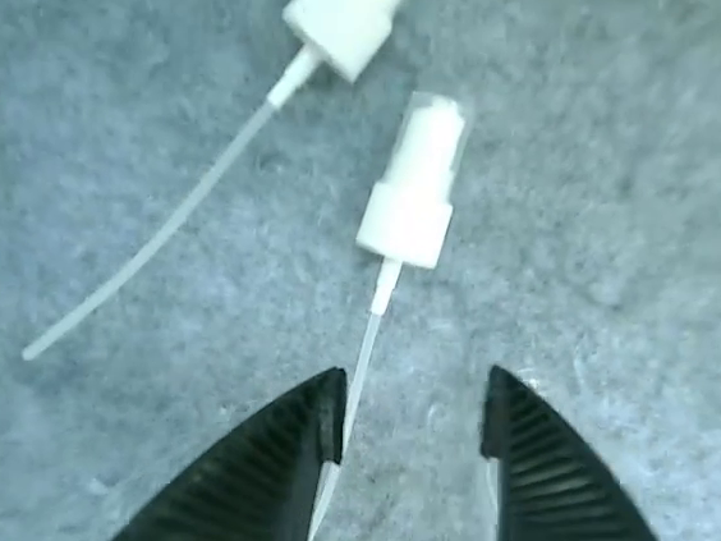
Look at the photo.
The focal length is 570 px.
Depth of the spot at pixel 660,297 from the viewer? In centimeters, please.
Looks like 16.7 centimeters.
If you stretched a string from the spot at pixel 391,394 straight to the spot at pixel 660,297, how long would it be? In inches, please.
They're about 3.4 inches apart.
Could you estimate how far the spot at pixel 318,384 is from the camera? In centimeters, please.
11.5 centimeters or so.
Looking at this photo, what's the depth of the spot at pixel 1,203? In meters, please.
I'd estimate 0.170 meters.
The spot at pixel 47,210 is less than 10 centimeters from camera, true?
no
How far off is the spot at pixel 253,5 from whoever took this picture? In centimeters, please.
15.5 centimeters, roughly.
